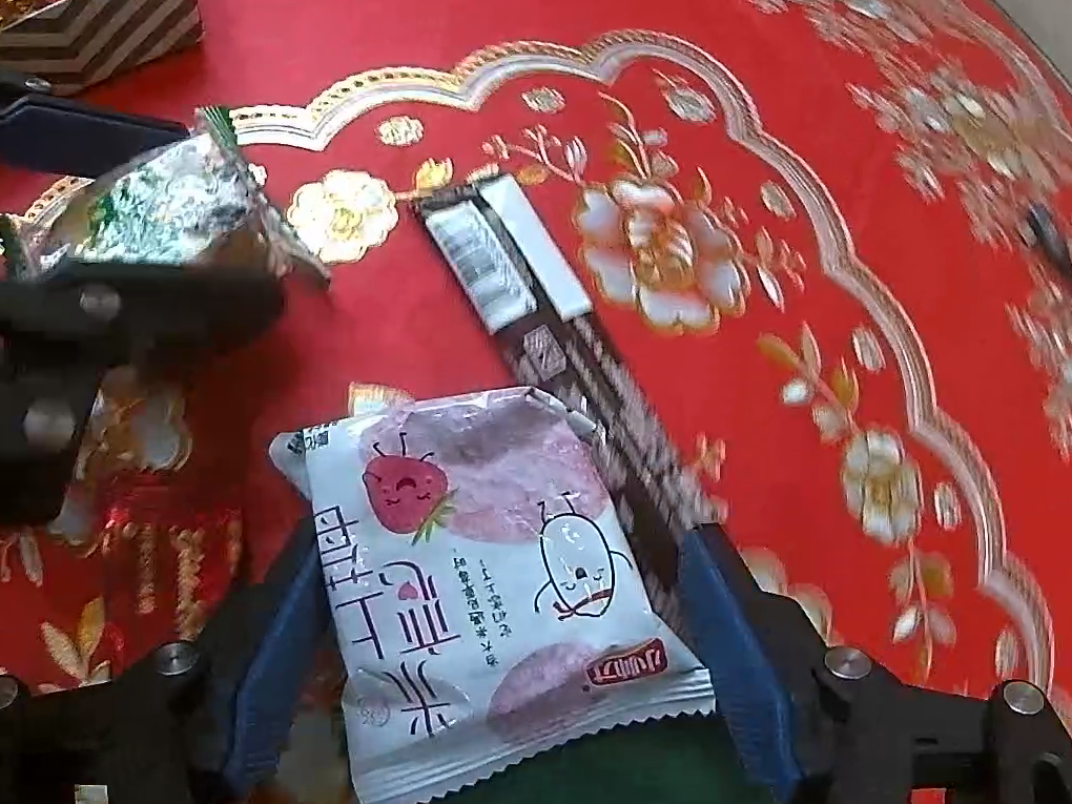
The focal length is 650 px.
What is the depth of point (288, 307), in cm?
14.5
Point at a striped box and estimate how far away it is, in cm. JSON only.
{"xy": [139, 17], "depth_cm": 15.2}
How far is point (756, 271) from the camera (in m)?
0.166
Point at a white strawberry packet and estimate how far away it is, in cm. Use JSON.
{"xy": [495, 623], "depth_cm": 9.9}
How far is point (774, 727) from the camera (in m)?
0.068
